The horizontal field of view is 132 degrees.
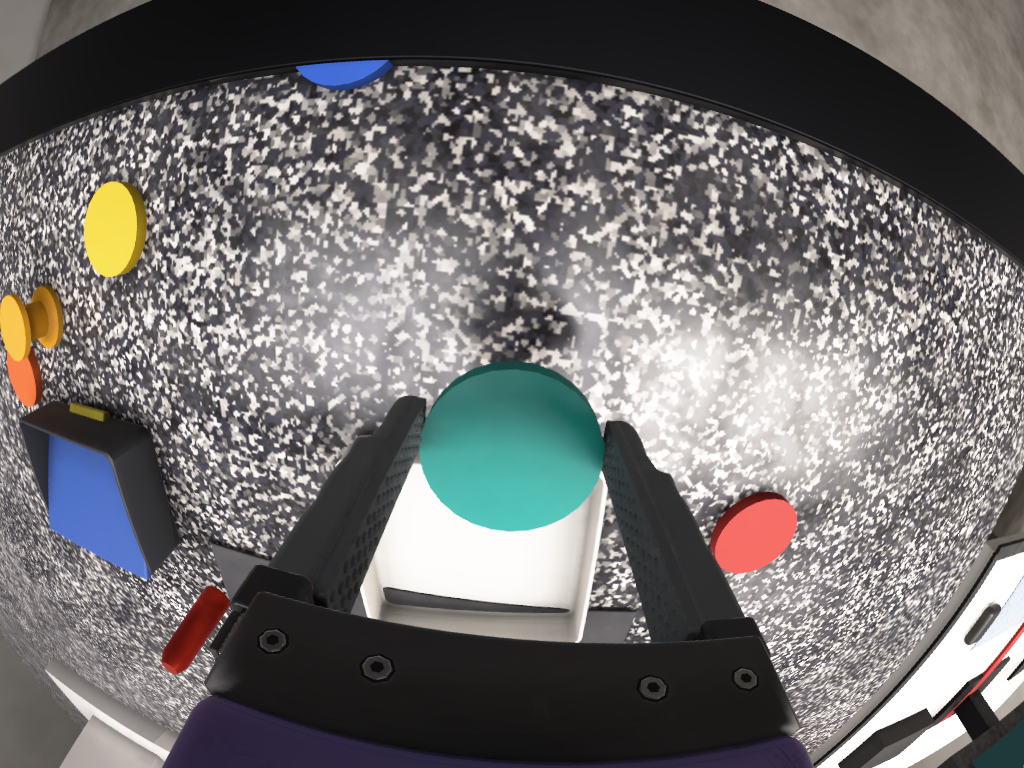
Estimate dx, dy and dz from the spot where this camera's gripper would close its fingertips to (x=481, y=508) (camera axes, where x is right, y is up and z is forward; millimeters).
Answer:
(-13, -31, 1)

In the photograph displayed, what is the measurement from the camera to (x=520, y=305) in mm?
234

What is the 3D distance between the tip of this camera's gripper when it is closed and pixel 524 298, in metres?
0.090

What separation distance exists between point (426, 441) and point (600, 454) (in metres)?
0.064

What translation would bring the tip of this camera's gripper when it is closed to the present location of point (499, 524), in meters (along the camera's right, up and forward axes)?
(-0.006, -0.039, 0.003)

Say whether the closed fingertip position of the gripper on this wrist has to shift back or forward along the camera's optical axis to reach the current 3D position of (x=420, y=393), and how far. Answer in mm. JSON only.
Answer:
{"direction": "forward", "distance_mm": 84}

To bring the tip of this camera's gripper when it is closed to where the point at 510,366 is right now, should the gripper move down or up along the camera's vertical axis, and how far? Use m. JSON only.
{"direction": "up", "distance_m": 0.023}

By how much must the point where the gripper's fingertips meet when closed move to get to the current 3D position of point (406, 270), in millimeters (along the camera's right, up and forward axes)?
(-57, 78, 61)

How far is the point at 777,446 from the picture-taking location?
0.849ft

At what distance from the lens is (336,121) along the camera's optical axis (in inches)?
7.89

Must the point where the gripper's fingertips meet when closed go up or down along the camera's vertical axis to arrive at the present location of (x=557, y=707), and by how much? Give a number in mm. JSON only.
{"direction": "down", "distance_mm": 24}

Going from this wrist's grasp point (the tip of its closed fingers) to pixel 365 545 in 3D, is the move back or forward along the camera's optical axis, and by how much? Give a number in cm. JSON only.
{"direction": "back", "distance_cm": 7.2}

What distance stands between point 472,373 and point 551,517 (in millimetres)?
65

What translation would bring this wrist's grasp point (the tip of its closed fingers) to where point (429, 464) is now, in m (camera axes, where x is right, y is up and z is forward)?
(-0.032, -0.013, -0.005)

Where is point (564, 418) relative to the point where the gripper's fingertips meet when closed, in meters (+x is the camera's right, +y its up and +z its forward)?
(0.017, 0.005, -0.013)

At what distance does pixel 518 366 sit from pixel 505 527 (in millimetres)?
66

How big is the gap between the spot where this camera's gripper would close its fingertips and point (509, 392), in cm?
2.1

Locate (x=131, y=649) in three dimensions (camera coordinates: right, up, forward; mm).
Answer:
(-556, -388, 398)

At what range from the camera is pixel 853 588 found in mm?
310

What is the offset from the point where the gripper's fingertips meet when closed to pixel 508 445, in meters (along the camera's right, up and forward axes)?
(-0.002, -0.005, -0.009)
